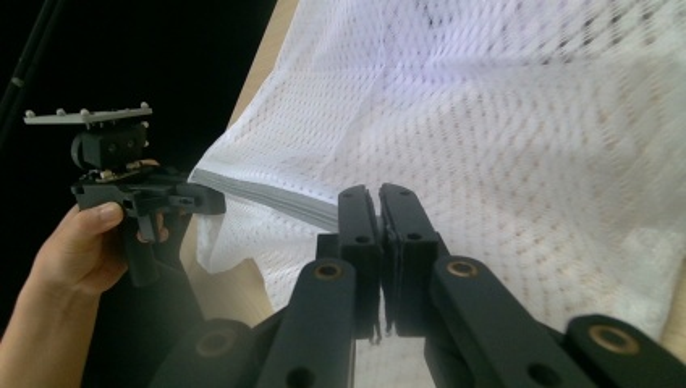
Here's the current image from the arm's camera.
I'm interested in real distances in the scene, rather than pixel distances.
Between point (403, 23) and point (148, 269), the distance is 28 cm.
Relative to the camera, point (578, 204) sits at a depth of 13 cm.
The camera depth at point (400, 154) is 18 cm.
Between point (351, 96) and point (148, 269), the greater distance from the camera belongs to point (148, 269).
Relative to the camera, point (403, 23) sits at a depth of 19 cm.
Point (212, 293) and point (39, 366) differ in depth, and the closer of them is point (39, 366).
